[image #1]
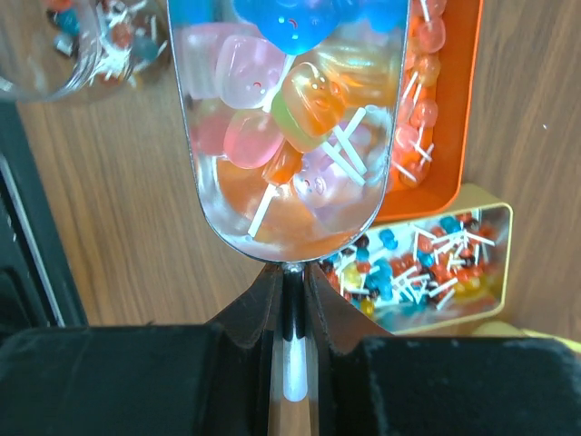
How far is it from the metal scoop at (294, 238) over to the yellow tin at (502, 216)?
Roughly 9.9 in in a straight line.
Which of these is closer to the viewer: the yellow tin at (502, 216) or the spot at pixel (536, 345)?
The spot at pixel (536, 345) is closer to the camera.
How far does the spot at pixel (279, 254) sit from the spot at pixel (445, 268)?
approx 10.8 in
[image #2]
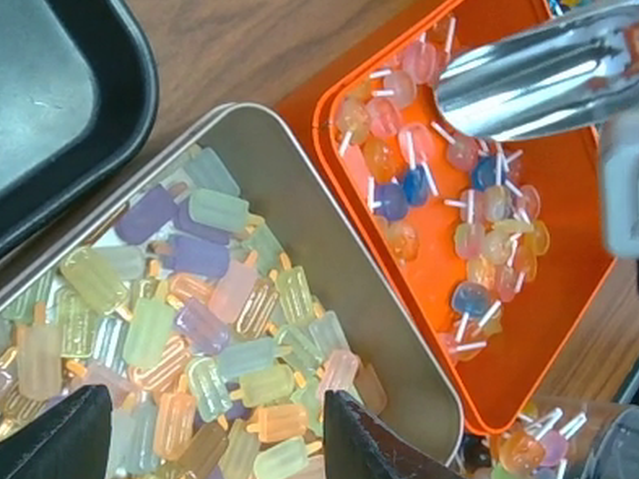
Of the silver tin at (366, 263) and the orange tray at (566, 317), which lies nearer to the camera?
The silver tin is nearer the lens.
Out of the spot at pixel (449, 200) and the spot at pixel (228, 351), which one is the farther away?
The spot at pixel (449, 200) is further.
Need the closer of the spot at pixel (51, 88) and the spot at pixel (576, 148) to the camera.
That would be the spot at pixel (51, 88).
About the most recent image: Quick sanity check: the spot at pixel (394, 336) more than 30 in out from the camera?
no
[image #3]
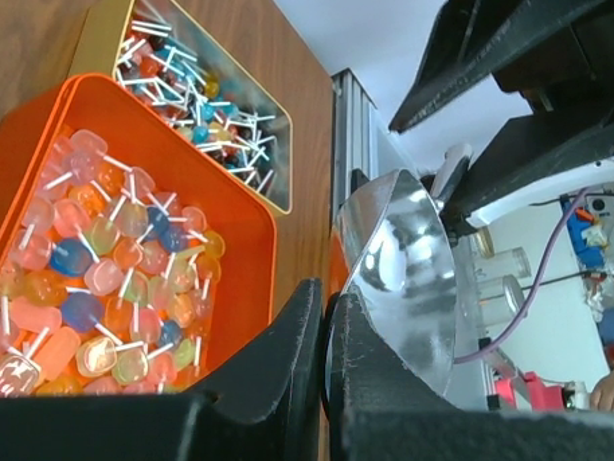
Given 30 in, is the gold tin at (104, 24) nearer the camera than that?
yes
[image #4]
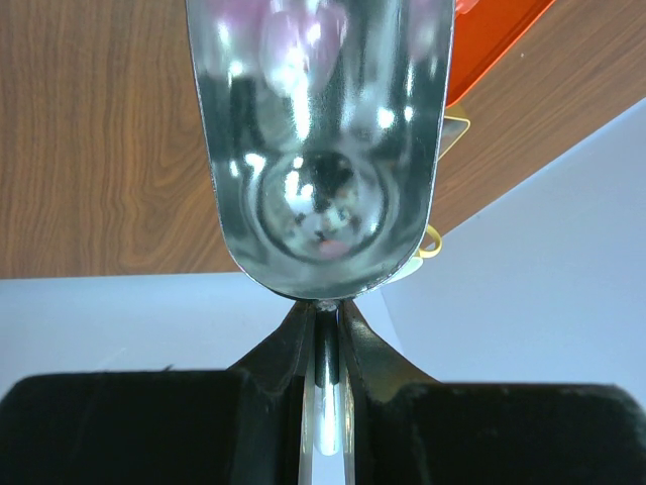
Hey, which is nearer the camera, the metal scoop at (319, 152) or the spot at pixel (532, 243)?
The metal scoop at (319, 152), I think.
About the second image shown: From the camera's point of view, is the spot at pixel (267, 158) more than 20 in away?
no
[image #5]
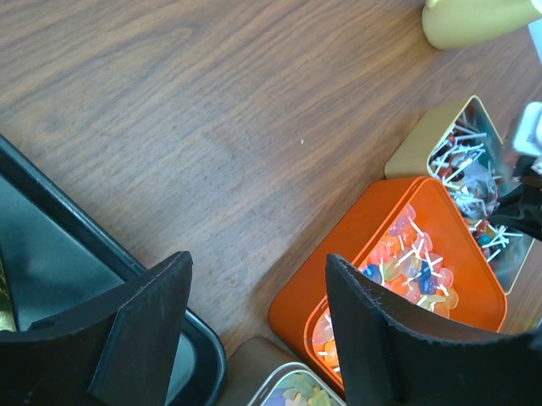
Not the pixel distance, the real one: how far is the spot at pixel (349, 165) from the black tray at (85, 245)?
My estimate is 8.9 in.
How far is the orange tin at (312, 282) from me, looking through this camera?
Looks like 10.1 in.
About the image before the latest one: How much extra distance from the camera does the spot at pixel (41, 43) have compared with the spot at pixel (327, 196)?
The spot at pixel (41, 43) sits 4.6 in further back.
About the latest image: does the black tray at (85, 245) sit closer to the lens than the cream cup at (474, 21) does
yes
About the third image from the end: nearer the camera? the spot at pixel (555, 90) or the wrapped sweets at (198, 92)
The spot at pixel (555, 90) is nearer the lens.
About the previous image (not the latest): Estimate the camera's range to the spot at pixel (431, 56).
The camera is 3.8 in from the spot at pixel (431, 56).
